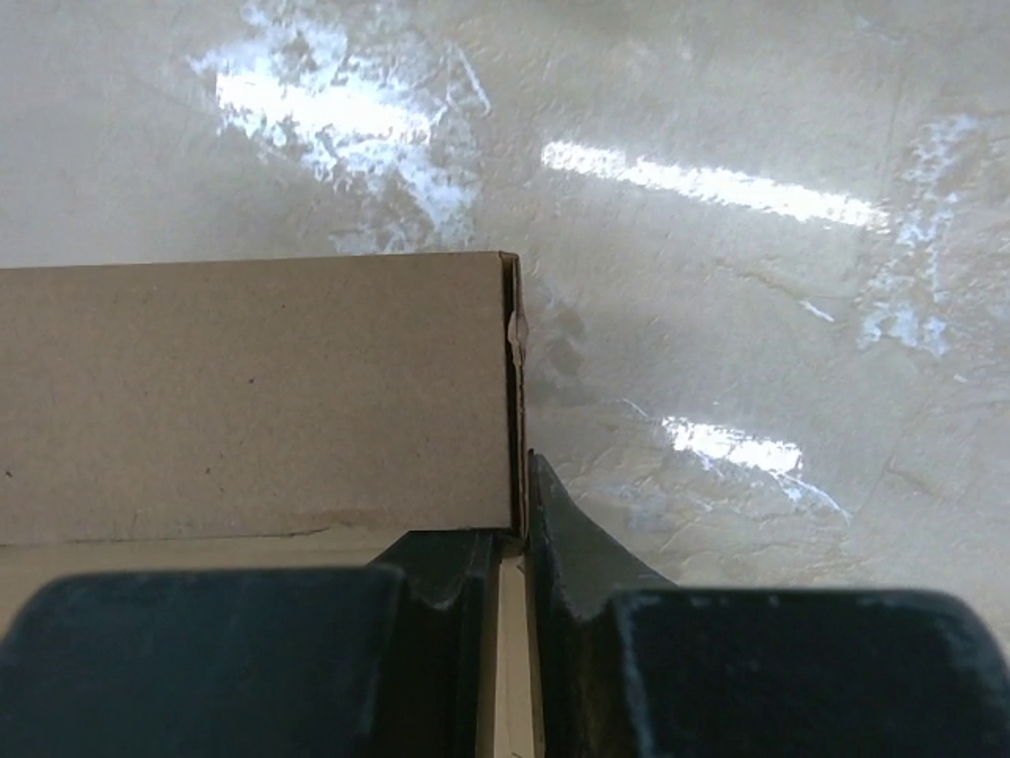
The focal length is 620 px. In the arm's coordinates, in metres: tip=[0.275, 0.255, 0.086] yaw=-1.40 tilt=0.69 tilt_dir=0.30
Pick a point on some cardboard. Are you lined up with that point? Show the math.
Cardboard: at (243, 398)
Where the gripper would land if it went straight down: (536, 399)
Error right in the picture ≈ -0.038 m
Error up in the picture ≈ 0.025 m
Picture right, in the arm's axes = (cos(yaw), sin(yaw)) = (cos(-1.40), sin(-1.40)) = (0.170, -0.985)
Picture up, in the arm's axes = (-sin(yaw), cos(yaw)) = (0.985, 0.170)
Move = error right × picture right + error up × picture up = -0.038 × (0.170, -0.985) + 0.025 × (0.985, 0.170) = (0.018, 0.042) m
Goal = tip + move = (0.275, 0.255) + (0.018, 0.042) = (0.293, 0.297) m
Distance to move = √(0.018² + 0.042²) = 0.046 m
Lined up (within 0.02 m)? 0.046 ≥ 0.02, so no
